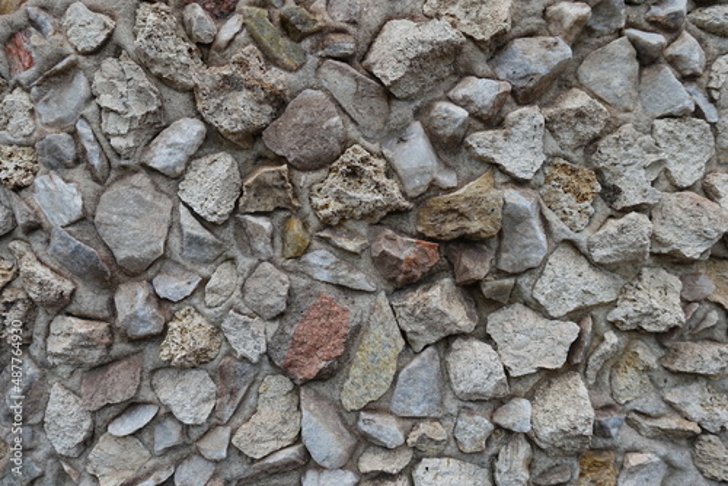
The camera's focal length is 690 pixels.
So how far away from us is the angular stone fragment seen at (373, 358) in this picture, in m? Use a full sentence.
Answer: The distance between the lens and the angular stone fragment seen at (373, 358) is 0.505 m.
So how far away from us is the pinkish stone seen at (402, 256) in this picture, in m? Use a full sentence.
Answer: The distance between the lens and the pinkish stone seen at (402, 256) is 0.491 m.
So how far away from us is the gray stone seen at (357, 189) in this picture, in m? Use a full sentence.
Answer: The distance between the lens and the gray stone seen at (357, 189) is 0.492 m.
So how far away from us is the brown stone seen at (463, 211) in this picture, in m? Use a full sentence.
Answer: The distance between the lens and the brown stone seen at (463, 211) is 0.493 m.
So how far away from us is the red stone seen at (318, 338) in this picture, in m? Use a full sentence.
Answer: The distance between the lens and the red stone seen at (318, 338) is 0.498 m.
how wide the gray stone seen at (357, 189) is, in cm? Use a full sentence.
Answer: A gripper closing on the gray stone seen at (357, 189) needs an opening of about 5.1 cm.
